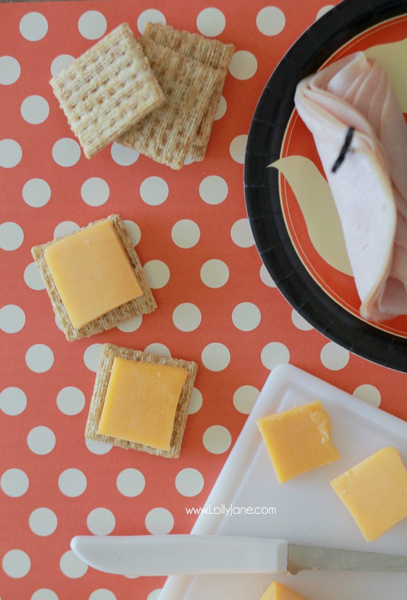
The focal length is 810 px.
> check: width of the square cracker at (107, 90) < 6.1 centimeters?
Yes
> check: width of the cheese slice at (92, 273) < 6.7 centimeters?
Yes
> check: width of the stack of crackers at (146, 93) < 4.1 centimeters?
No
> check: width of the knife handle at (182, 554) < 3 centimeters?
Yes
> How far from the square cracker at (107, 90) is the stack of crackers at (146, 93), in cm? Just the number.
2.1
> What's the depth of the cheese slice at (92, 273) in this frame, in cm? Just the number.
39.9
